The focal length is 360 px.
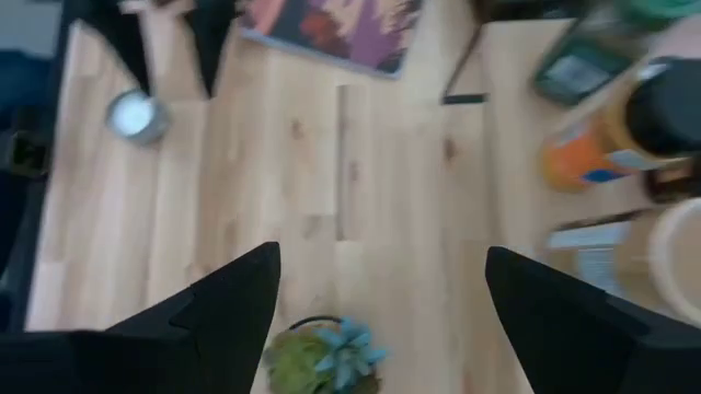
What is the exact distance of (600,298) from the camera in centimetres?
7.2

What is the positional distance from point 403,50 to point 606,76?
10.28 inches

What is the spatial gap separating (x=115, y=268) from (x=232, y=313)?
44.0 cm

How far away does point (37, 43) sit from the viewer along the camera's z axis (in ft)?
2.288

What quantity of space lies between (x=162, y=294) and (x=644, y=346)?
0.458 m

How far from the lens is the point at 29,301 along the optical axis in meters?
0.419

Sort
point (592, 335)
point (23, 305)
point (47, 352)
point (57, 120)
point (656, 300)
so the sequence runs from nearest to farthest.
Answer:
point (47, 352) < point (592, 335) < point (656, 300) < point (23, 305) < point (57, 120)

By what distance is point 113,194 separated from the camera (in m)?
0.437

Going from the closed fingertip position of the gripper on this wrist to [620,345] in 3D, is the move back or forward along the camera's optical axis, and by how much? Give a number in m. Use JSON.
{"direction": "back", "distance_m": 0.049}

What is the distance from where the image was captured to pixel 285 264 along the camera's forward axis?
415mm

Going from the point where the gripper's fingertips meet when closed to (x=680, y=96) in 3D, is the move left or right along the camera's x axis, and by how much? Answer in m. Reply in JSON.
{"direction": "right", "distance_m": 0.143}

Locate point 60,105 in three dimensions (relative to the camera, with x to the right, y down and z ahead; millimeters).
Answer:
(-383, -125, 460)

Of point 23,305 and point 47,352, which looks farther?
point 23,305

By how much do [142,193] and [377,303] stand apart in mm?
316

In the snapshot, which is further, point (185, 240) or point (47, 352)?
point (185, 240)

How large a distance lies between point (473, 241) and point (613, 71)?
229mm

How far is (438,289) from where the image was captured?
40.3cm

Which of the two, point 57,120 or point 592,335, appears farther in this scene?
point 57,120

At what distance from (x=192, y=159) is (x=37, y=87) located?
1.523 feet

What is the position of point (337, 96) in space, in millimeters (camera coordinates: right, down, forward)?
(-19, -131, 447)

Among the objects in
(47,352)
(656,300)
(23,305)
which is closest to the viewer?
(47,352)

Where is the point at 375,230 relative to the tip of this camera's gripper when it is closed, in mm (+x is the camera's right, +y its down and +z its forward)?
(16, 16, 308)

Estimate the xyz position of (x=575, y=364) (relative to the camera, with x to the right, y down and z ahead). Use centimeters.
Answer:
(4.5, 3.3, 7.0)

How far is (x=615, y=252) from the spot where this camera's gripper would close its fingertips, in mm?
149

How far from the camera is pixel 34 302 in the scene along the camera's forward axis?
1.373ft

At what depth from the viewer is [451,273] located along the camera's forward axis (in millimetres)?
406

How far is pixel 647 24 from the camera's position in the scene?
0.611ft
